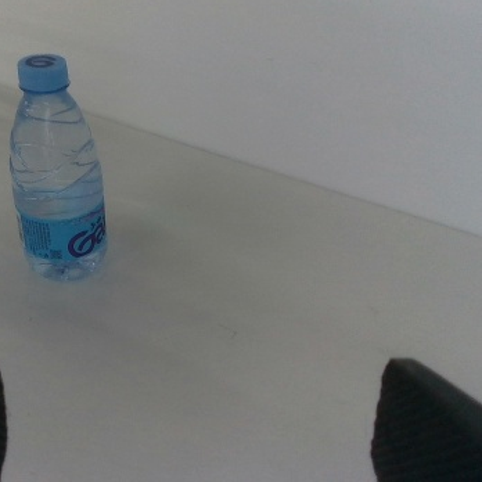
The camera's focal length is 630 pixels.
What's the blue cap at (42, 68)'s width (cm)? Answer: 3.0 cm.
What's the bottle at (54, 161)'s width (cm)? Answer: 5.9 cm.
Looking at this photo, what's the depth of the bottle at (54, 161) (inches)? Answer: 16.3 in.
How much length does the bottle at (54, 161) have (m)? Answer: 0.163 m.
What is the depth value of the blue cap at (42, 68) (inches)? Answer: 15.3 in.
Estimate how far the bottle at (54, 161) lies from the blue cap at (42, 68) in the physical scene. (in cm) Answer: 6.0 cm.
